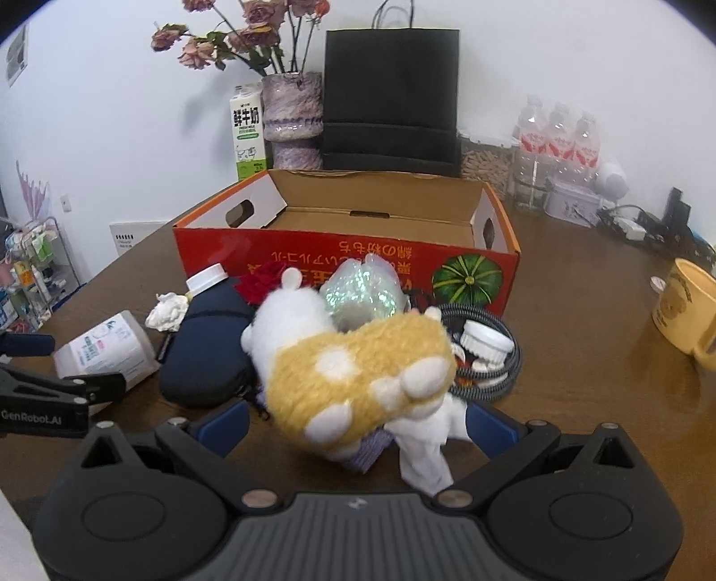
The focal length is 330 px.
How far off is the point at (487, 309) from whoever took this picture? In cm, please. 28 cm
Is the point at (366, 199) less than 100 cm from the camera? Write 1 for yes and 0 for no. 1
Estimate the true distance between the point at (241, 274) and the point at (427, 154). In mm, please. 426 mm
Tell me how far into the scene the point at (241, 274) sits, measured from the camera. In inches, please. 12 in
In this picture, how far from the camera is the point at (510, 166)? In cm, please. 52 cm
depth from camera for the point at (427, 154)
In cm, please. 55 cm
